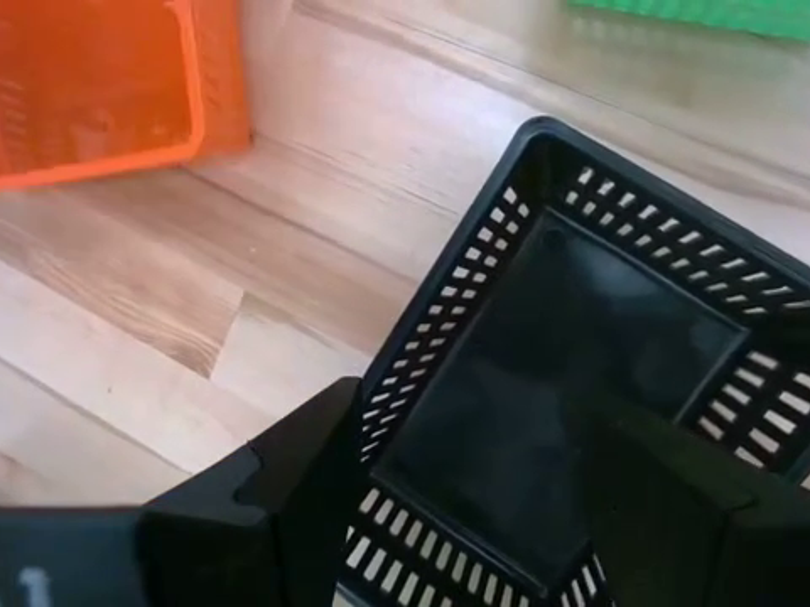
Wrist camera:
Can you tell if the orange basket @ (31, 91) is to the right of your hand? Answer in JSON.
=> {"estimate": false}
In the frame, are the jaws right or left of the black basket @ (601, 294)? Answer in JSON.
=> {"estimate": "left"}
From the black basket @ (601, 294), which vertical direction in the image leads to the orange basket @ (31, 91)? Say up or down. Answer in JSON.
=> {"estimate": "up"}
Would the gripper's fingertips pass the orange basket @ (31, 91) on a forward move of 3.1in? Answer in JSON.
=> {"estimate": false}
